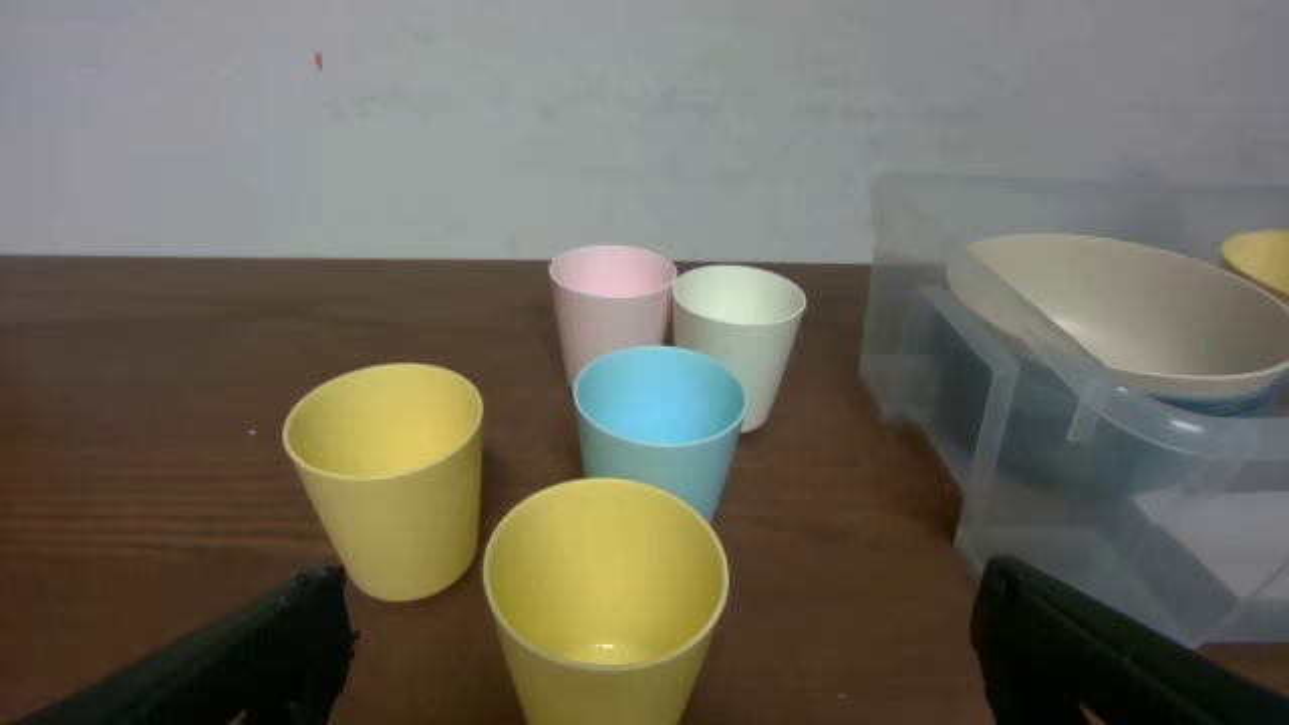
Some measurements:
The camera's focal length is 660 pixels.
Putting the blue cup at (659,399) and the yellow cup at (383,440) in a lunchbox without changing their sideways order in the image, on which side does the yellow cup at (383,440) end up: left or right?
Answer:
Left.
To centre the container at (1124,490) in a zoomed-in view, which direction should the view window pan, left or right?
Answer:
Right.
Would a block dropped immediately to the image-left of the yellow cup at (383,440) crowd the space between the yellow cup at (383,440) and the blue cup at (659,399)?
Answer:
No.
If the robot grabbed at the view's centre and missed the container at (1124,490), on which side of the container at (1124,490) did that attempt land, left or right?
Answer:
Left.
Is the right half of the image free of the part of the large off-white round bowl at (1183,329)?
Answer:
No.
